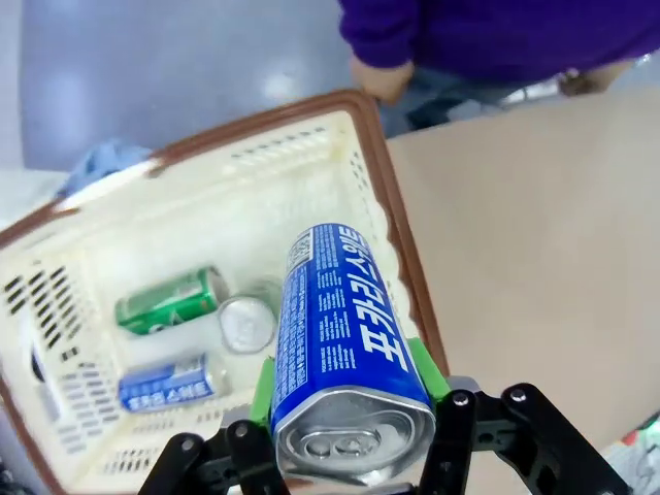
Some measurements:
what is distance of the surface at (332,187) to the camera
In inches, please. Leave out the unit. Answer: 16.6
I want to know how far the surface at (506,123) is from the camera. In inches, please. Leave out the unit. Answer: 16.6
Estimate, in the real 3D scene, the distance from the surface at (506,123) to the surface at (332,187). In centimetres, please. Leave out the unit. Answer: 24.3
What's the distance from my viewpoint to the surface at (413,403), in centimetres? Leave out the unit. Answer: 10.6
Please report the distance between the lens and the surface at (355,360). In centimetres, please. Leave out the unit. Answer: 11.3
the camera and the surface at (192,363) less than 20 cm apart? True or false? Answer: False.
